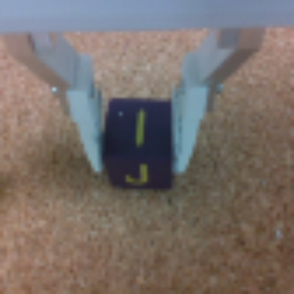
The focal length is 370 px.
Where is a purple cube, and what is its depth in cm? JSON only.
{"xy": [138, 152], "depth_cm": 17.5}
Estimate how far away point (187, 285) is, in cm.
17.6
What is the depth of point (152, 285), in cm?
17.5
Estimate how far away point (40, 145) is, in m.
0.215
